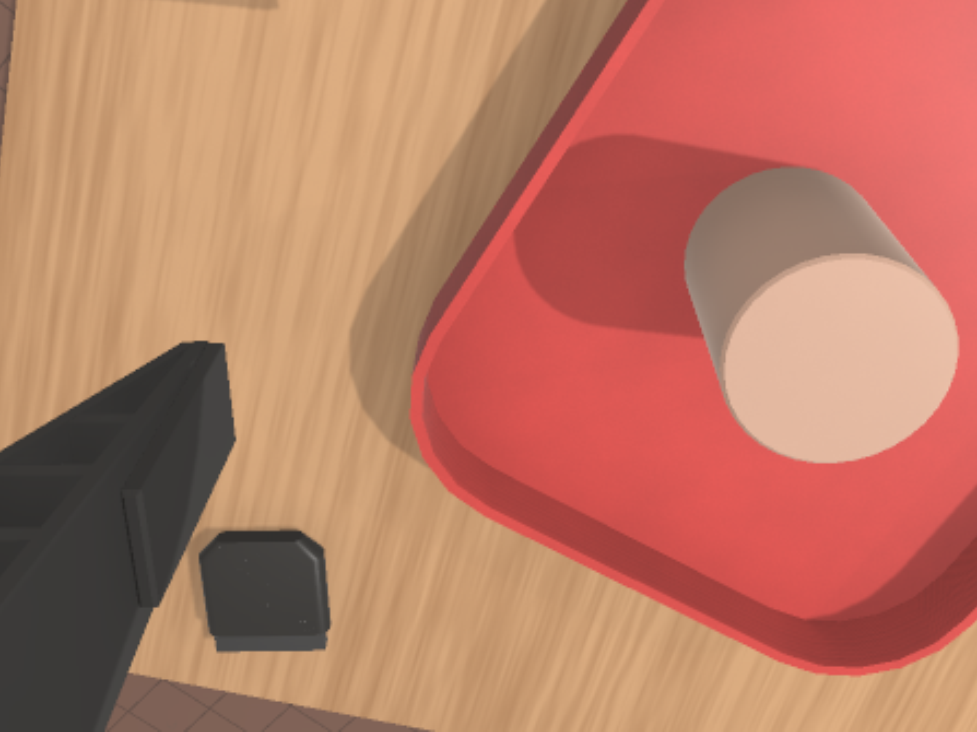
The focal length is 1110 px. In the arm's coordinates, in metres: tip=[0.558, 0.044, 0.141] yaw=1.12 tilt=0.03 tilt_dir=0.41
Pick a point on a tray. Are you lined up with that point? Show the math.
Tray: pixel (947, 127)
Going straight down, the gripper lands at: (567, 88)
Offset right in the picture ≈ 0.096 m
Offset up in the picture ≈ -0.010 m
Picture right, in the arm's axes = (cos(yaw), sin(yaw)) = (cos(1.12), sin(1.12)) = (0.436, 0.900)
Picture up, in the arm's axes = (-sin(yaw), cos(yaw)) = (-0.900, 0.436)
Move = offset right × picture right + offset up × picture up = 0.096 × (0.436, 0.900) + (-0.010) × (-0.900, 0.436) = (0.051, 0.082) m
Goal = tip + move = (0.558, 0.044) + (0.051, 0.082) = (0.609, 0.126) m
Distance to move = √(0.051² + 0.082²) = 0.097 m
Lined up (within 0.02 m)? 0.097 ≥ 0.02, so no
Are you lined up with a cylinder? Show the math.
Cylinder: pixel (816, 317)
Going straight down, the gripper lands at: (567, 88)
Offset right in the picture ≈ 0.051 m
Offset up in the picture ≈ -0.034 m
Picture right, in the arm's axes = (cos(yaw), sin(yaw)) = (cos(1.12), sin(1.12)) = (0.436, 0.900)
Picture up, in the arm's axes = (-sin(yaw), cos(yaw)) = (-0.900, 0.436)
Move = offset right × picture right + offset up × picture up = 0.051 × (0.436, 0.900) + (-0.034) × (-0.900, 0.436) = (0.053, 0.031) m
Goal = tip + move = (0.558, 0.044) + (0.053, 0.031) = (0.611, 0.075) m
Distance to move = √(0.053² + 0.031²) = 0.061 m
Lined up (within 0.02 m)? 0.061 ≥ 0.02, so no
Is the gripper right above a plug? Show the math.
Plug: pixel (265, 591)
Going straight down, the gripper lands at: (567, 88)
Offset right in the picture ≈ -0.088 m
Offset up in the picture ≈ -0.148 m
Picture right, in the arm's axes = (cos(yaw), sin(yaw)) = (cos(1.12), sin(1.12)) = (0.436, 0.900)
Picture up, in the arm's axes = (-sin(yaw), cos(yaw)) = (-0.900, 0.436)
Move = offset right × picture right + offset up × picture up = -0.088 × (0.436, 0.900) + (-0.148) × (-0.900, 0.436) = (0.095, -0.144) m
Goal = tip + move = (0.558, 0.044) + (0.095, -0.144) = (0.653, -0.100) m
Distance to move = √(0.095² + (-0.144)²) = 0.173 m
Lined up (within 0.02 m)? 0.173 ≥ 0.02, so no
